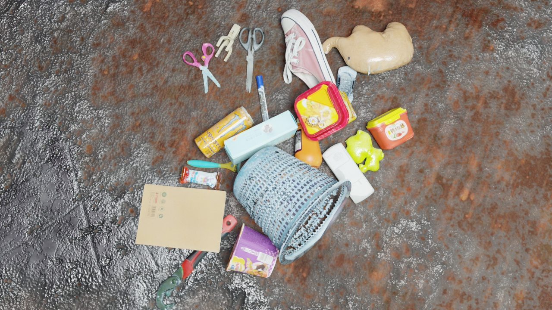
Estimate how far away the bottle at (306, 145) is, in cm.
96.5
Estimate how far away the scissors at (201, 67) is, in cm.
102.2
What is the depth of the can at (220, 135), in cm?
97.1
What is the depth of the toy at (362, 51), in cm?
99.0
